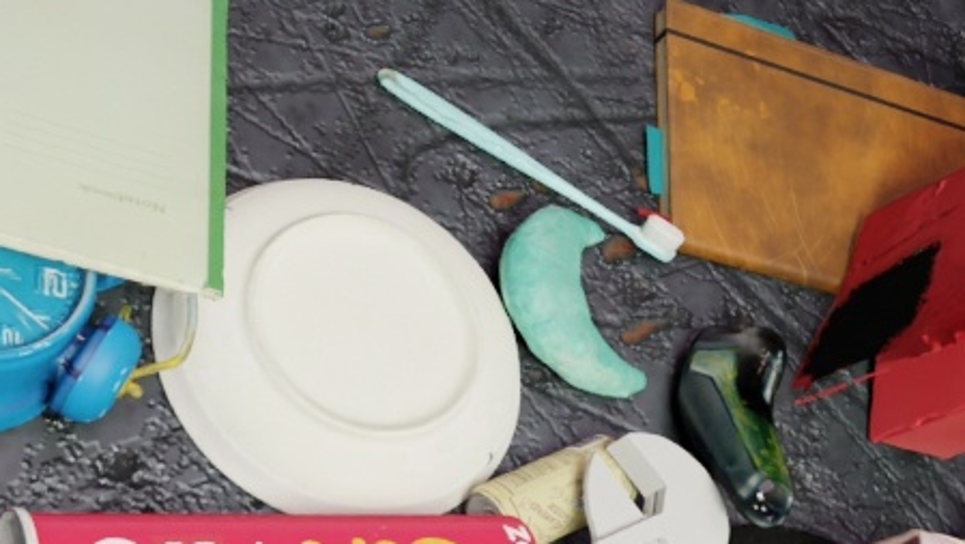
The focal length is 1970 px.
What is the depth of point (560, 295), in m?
0.983
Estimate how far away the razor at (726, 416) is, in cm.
98.7
